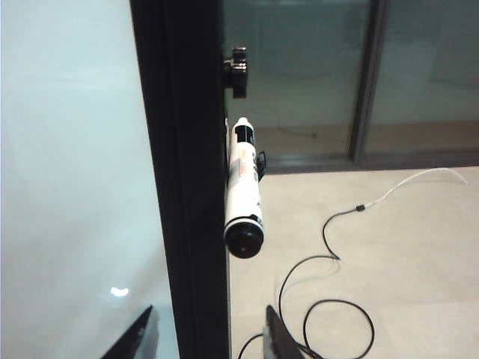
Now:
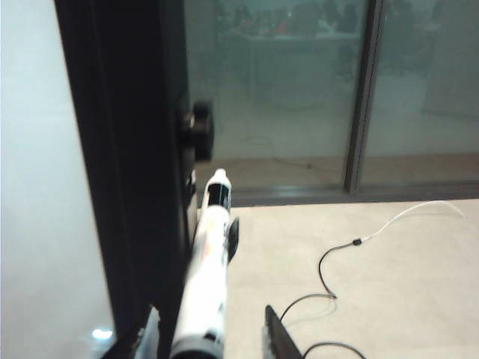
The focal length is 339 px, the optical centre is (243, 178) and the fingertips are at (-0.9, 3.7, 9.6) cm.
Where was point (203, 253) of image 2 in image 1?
[240, 172]
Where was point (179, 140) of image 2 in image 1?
[222, 79]
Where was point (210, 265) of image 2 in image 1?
[246, 179]
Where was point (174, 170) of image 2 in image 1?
[219, 103]
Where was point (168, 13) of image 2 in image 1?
out of view
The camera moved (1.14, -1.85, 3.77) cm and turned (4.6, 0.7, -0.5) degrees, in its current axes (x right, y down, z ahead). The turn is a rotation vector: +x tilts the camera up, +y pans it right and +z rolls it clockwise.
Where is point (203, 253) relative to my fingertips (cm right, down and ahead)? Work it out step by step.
Same point in image 1: (240, 172)
Lens distortion: small
Corrected for the turn = (240, 172) rotated by (-4.6, -0.7, 0.5) degrees = (236, 199)
Disparity in y = 199 - 253 = -54 px
Pixels from centre = 199 - 178 = 21 px
Depth = (focal length * move down - pixels from centre * move ahead) / disparity = (339 * (-1.85) - 21 * 3.77) / (-54) = (-627.15 - 79.17) / (-54) = -706.32 / (-54) = 13.1 cm
Right of the camera = (x - centre x) * depth / focal length = (203 - 243) * 13.1 / 339 = -1.5 cm
Down from the camera = (y - centre y) * depth / focal length = (253 - 178) * 13.1 / 339 = 2.9 cm
From the fingertips = (right, down, depth) - fingertips = (-1.5, 2.9, 13.1) - (-0.9, 3.7, 9.6) = (-0.6, -0.8, 3.5) cm
Between the fingers? no
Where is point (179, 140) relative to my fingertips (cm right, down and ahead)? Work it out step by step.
Same point in image 1: (222, 79)
Lens distortion: small
Corrected for the turn = (222, 79) rotated by (-4.6, -0.7, 0.5) degrees = (219, 108)
Disparity in x = 219 - 179 = 40 px
Pixels from centre = 219 - 243 = -24 px
Depth = (focal length * move right - pixels from centre * move ahead) / disparity = (339 * 1.14 - (-24) * 3.77) / 40 = (386.46 - (-90.48)) / 40 = 476.94 / 40 = 11.9 cm
Right of the camera = (x - centre x) * depth / focal length = (179 - 243) * 11.9 / 339 = -2.2 cm
Down from the camera = (y - centre y) * depth / focal length = (140 - 178) * 11.9 / 339 = -1.3 cm
From the fingertips = (right, down, depth) - fingertips = (-2.2, -1.3, 11.9) - (-0.9, 3.7, 9.6) = (-1.3, -5.0, 2.3) cm
Between the fingers? no
